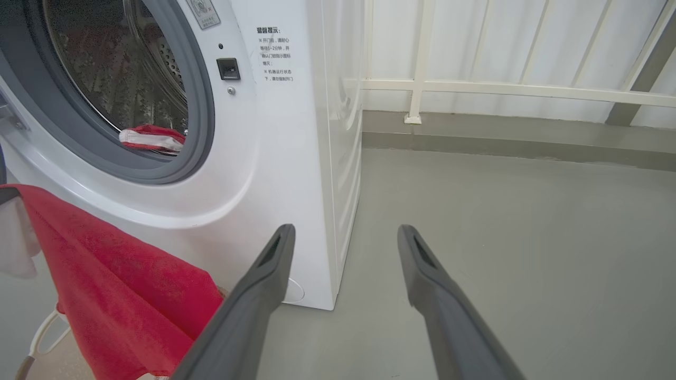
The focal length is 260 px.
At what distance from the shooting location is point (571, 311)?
549mm

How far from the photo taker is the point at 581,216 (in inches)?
30.74

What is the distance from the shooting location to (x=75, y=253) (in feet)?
0.905

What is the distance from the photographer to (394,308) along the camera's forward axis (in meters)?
0.577

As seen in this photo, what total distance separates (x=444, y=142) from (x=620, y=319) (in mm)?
796

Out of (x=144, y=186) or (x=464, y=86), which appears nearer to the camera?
(x=144, y=186)

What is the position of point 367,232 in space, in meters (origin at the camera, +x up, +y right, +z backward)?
(-0.060, 0.093, -0.764)

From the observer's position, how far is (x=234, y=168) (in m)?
0.368

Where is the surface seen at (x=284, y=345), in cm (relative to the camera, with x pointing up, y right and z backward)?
(-27.1, -10.5, -52.1)

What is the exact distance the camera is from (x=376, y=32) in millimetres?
1055

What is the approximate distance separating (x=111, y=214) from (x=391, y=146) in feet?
3.288

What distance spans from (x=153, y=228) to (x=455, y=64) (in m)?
1.226

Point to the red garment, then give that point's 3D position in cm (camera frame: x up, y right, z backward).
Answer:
(116, 285), at (-8.9, -26.4, -30.4)

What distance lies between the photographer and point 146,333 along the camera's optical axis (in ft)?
1.065

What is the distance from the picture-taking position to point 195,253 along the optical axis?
19.45 inches

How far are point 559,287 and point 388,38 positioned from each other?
41.97 inches

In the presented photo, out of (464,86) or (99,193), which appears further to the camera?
(464,86)

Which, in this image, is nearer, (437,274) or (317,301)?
(437,274)
